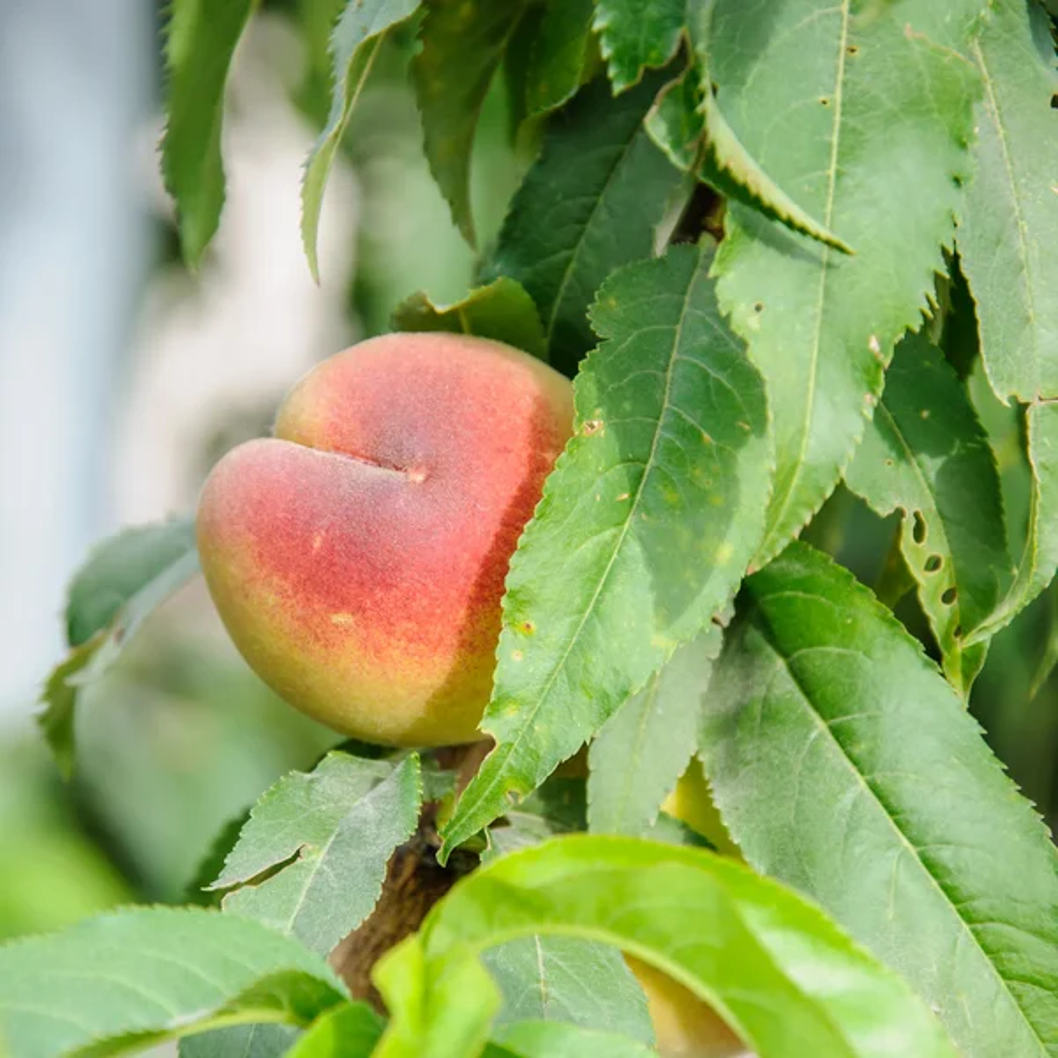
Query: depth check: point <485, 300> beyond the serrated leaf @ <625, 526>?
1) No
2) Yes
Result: 2
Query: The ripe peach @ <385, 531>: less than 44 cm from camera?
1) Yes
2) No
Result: 1
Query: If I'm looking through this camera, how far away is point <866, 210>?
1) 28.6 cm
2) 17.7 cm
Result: 1
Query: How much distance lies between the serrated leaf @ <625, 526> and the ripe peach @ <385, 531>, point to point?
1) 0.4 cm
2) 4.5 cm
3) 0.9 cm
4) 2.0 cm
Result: 2
